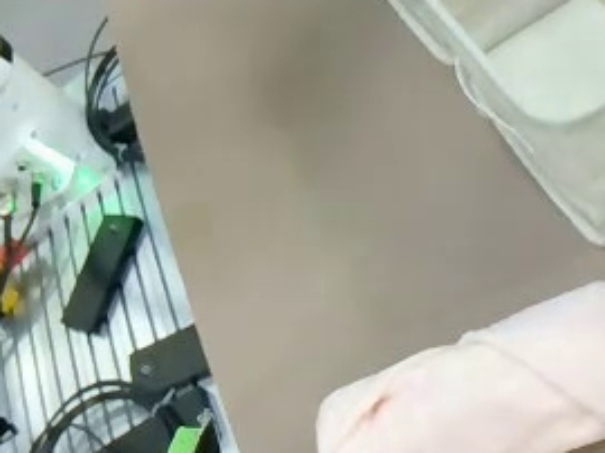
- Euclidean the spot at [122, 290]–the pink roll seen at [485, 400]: 61.1 cm
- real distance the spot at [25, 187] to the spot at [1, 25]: 243.3 cm
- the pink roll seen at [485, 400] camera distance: 44.2 cm
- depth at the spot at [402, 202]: 62.8 cm
